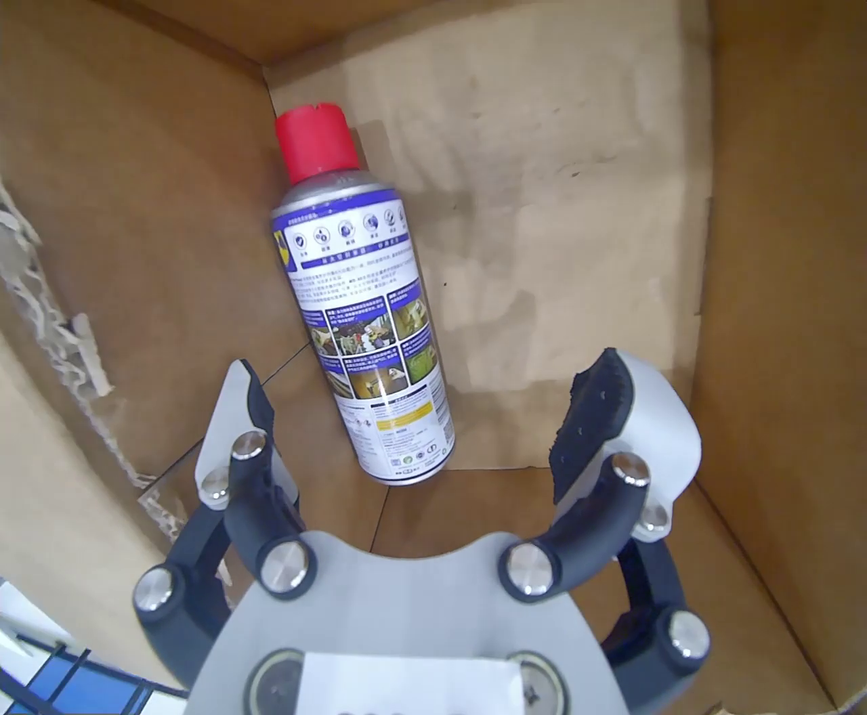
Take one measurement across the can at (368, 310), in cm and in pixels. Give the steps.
Actual span ≈ 19.6 cm
Edges: (298, 107), (427, 479)
Span in pixels = √((427 - 298)² + (479 - 107)²) = 394 px
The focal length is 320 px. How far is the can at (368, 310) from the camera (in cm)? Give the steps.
Depth = focal length × actual span / span in pixels = 320 × 19.6 / 394 = 15.9 cm
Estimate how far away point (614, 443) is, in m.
0.076
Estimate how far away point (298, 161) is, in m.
0.138
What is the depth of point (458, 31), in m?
0.145
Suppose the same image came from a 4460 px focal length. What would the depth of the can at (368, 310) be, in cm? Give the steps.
Depth = focal length × actual span / span in pixels = 4460 × 19.6 / 394 = 221.9 cm
